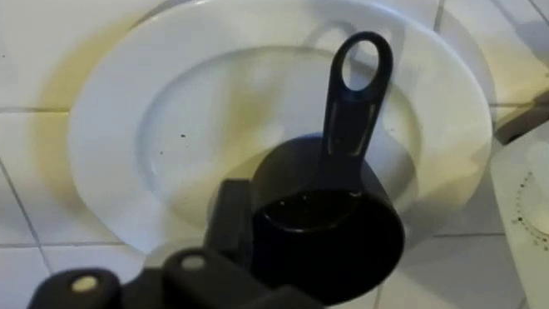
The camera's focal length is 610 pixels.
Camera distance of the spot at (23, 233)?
About 0.383 meters

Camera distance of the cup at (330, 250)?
About 0.353 meters

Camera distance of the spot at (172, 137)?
About 0.312 meters

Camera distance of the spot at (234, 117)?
About 0.304 meters

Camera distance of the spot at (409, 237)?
About 0.359 meters

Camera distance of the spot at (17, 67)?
About 0.290 meters

